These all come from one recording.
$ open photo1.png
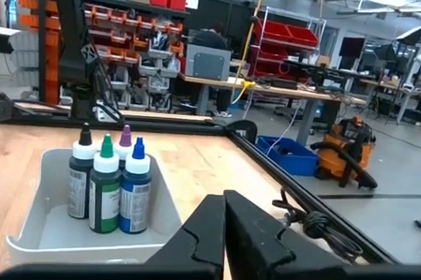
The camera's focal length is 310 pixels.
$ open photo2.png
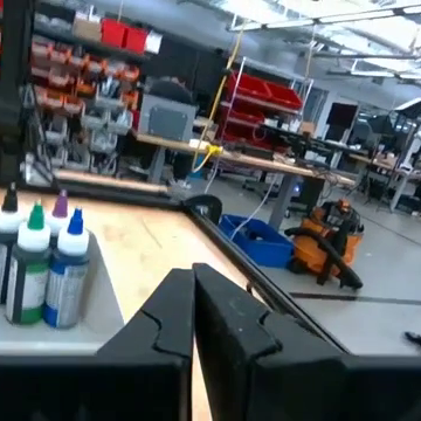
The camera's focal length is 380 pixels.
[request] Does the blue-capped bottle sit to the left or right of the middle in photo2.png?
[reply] left
